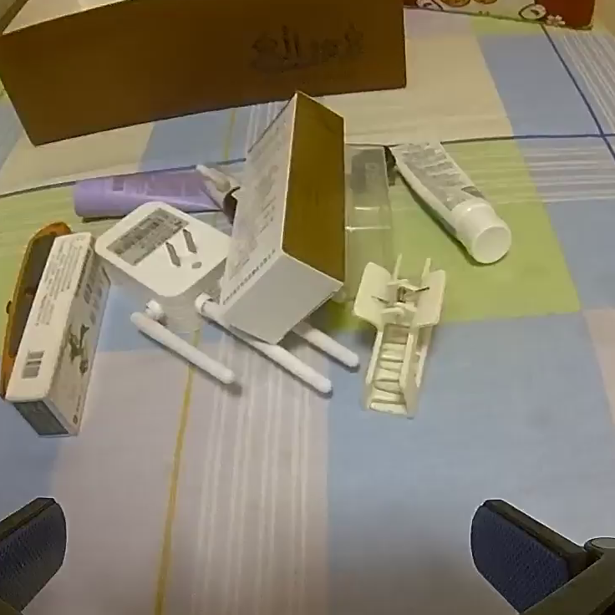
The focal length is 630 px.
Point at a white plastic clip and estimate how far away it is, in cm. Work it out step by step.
Pixel: (397, 307)
Opposite edges: (380, 411), (402, 279)
Span in the image = √((402 - 380)² + (411 - 279)²) = 134 px
True span ≈ 6.7 cm
Distance from the camera = focal length · true span / span in the image = 630 · 6.7 / 134 = 31.5 cm
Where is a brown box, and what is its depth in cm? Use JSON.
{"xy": [267, 1], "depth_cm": 41.9}
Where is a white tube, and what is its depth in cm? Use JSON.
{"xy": [429, 170], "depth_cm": 40.7}
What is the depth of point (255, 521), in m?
0.288
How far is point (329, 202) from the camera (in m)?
0.310
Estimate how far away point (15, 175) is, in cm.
50.9
